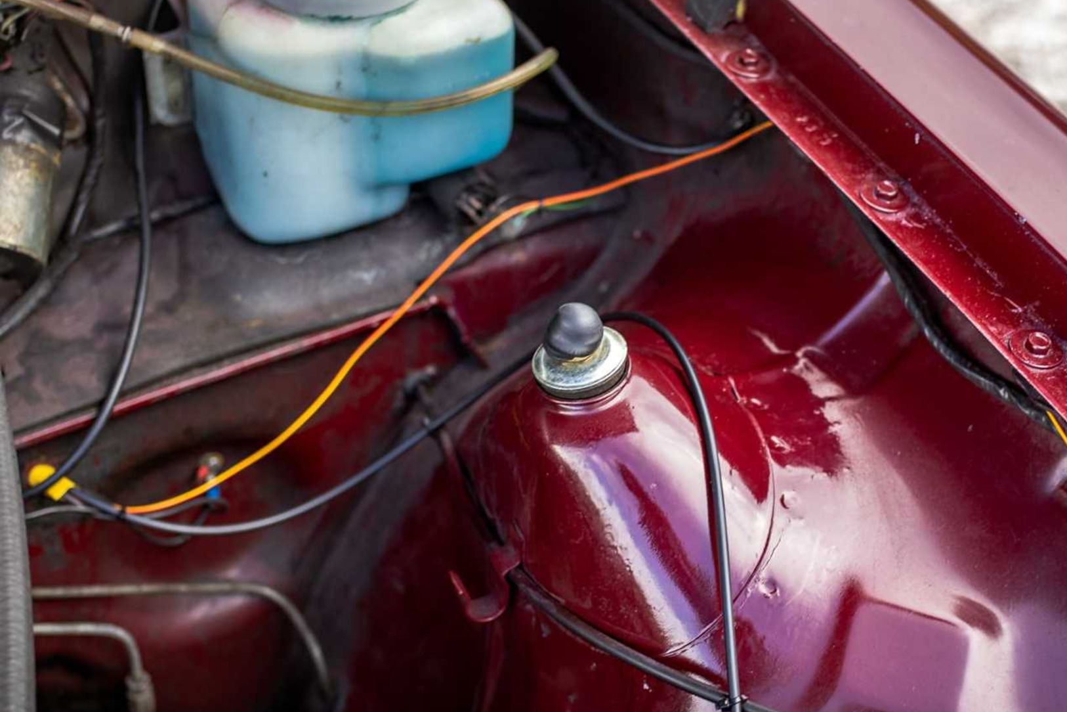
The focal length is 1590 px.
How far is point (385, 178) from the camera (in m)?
0.92
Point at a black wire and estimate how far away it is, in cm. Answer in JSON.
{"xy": [140, 215], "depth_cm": 90.4}
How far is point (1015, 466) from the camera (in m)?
0.78
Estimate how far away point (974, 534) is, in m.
0.78
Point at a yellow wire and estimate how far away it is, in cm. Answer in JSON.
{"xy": [417, 298], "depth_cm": 92.5}
